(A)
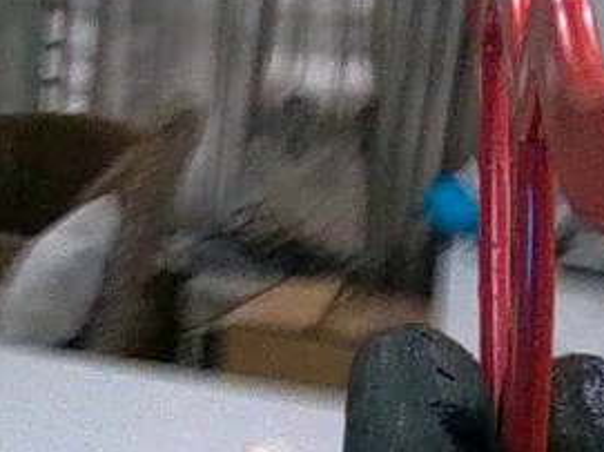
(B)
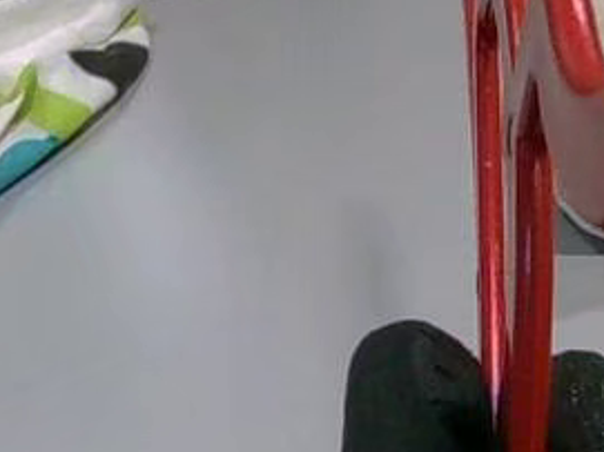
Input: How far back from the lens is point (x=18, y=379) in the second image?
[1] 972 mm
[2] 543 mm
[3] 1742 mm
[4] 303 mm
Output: 4
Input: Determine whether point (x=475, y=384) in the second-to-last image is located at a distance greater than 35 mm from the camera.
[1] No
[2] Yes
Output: 2
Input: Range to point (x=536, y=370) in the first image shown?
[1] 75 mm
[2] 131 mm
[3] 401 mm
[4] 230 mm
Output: 1
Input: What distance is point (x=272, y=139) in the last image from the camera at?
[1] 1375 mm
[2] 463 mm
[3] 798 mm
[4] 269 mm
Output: 2
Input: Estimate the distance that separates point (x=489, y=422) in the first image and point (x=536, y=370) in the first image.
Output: 6 mm
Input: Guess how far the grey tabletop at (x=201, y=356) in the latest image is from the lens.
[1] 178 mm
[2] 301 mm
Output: 2
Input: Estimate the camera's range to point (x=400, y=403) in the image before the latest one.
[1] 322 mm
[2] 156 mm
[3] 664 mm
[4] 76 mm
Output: 4
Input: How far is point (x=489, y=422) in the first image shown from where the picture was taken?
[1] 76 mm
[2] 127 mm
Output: 1
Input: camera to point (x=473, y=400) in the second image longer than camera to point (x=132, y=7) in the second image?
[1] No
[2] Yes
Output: 1
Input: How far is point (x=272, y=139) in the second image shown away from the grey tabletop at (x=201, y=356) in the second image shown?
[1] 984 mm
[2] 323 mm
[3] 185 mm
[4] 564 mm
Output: 3
